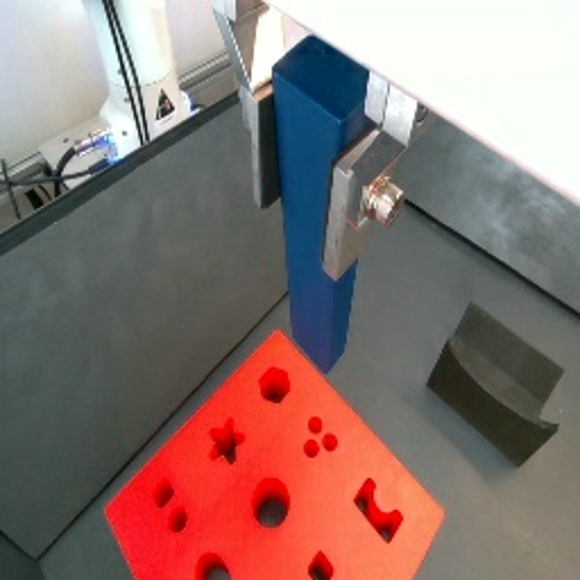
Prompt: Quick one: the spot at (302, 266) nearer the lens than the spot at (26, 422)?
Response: yes

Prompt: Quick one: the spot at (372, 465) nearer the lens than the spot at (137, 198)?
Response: yes

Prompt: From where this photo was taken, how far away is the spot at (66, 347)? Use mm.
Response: 370

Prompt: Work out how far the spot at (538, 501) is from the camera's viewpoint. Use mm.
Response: 387

